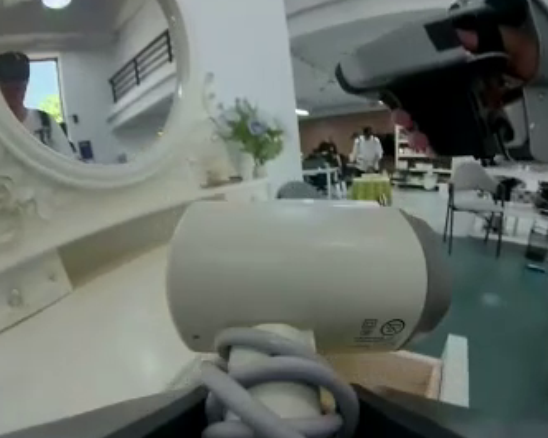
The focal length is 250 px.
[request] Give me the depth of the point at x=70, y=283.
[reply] about 0.332 meters
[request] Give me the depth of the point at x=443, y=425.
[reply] about 0.040 meters
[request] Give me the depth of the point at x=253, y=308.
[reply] about 0.084 meters
